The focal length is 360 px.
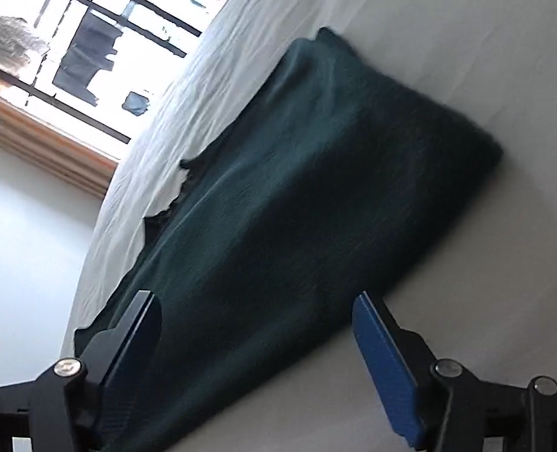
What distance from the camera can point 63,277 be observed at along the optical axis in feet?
5.36

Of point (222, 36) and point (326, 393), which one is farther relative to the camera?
point (222, 36)

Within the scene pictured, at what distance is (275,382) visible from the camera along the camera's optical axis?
0.15 m

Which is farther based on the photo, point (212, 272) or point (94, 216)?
point (94, 216)

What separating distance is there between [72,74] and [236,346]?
2.82 metres

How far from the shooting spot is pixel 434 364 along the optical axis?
0.07 metres

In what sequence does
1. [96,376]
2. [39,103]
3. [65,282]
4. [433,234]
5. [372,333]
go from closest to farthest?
1. [96,376]
2. [372,333]
3. [433,234]
4. [65,282]
5. [39,103]

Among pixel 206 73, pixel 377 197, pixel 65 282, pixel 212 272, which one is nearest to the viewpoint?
pixel 377 197

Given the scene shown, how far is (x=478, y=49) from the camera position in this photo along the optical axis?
0.12 metres

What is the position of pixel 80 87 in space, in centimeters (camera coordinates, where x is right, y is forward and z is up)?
(-149.9, 229.3, 103.6)

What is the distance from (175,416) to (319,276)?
12.2cm

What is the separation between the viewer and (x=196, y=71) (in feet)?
2.50

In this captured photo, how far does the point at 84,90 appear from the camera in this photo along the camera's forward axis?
7.595ft

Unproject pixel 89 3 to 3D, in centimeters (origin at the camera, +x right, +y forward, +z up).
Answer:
(-132.8, 193.2, 156.6)

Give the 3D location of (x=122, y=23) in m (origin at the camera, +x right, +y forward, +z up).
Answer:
(-1.090, 2.076, 1.417)

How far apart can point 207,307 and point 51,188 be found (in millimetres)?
2379

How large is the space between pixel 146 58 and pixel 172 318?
2598 millimetres

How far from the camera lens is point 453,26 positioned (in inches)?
5.57

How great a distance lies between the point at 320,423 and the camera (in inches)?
4.65

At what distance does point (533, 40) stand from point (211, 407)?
22.3 cm

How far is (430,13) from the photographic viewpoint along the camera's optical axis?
16.0 centimetres

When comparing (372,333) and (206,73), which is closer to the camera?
(372,333)

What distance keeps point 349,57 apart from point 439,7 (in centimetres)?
6.7
